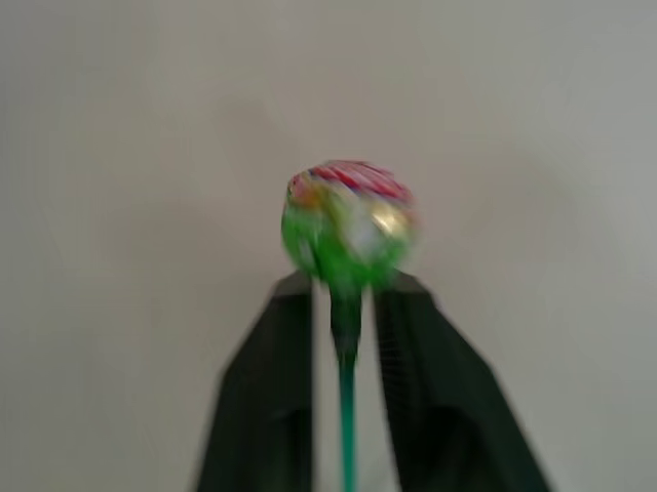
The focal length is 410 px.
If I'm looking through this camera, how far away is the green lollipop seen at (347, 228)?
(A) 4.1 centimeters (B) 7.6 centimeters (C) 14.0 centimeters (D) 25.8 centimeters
(B)
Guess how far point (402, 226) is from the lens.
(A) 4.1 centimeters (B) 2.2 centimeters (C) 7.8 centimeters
(C)
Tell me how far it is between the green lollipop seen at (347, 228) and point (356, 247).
0.4 centimeters
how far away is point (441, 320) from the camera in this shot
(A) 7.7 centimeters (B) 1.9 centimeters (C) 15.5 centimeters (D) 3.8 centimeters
(A)
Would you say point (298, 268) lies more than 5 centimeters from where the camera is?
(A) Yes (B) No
(A)
